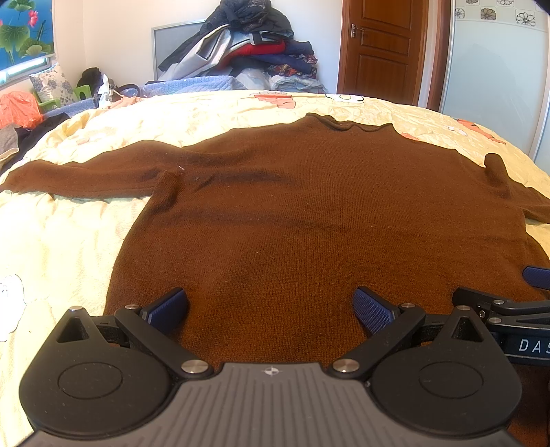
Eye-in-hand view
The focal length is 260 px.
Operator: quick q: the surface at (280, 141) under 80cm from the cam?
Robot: yes
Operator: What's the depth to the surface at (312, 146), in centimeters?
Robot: 34.9cm.
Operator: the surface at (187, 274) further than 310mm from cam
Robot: no
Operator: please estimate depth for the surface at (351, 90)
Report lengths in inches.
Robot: Roughly 82.5in from the viewpoint.
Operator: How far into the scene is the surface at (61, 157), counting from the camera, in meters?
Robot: The camera is 0.354m from the surface at (61, 157).
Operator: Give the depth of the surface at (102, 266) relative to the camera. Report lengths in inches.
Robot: Maybe 7.3in.
